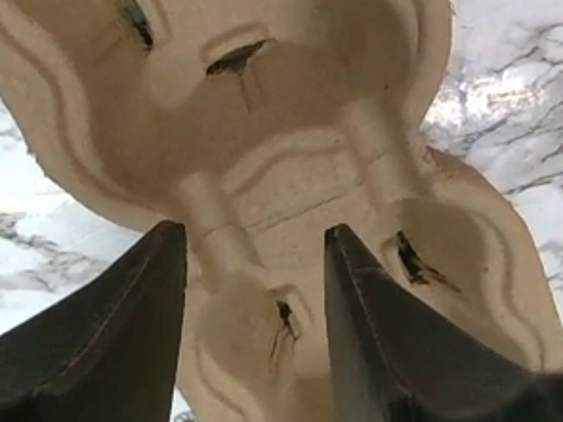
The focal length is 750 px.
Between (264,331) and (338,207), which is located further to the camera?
(264,331)

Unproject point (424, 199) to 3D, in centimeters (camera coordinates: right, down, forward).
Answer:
(3.7, -0.3, 19.6)

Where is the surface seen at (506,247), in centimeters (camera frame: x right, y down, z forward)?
(6.1, 1.0, 20.4)

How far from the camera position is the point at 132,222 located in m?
0.190

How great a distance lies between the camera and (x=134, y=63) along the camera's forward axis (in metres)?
0.203

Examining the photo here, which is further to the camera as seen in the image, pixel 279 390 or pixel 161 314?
pixel 279 390

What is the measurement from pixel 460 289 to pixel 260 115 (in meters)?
0.073

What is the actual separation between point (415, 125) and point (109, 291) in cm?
10.6

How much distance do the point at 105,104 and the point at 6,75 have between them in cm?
2.6

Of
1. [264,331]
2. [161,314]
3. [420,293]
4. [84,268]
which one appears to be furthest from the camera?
[84,268]

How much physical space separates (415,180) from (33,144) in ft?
0.312

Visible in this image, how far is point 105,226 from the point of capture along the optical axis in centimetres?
25.8

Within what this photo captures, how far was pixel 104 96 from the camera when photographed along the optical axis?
185 millimetres

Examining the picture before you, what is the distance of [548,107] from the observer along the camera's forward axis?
258 millimetres

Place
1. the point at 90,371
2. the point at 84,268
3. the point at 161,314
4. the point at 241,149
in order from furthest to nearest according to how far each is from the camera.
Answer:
the point at 84,268 → the point at 241,149 → the point at 161,314 → the point at 90,371

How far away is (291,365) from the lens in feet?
0.858

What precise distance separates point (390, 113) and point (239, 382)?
89 mm

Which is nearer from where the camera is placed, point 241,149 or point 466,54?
point 241,149

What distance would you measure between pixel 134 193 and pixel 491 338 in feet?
0.353

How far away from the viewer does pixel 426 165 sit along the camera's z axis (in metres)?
0.191

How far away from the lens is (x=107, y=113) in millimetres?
185

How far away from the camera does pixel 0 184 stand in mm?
247

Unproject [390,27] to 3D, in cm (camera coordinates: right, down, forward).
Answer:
(2.6, -4.4, 17.5)
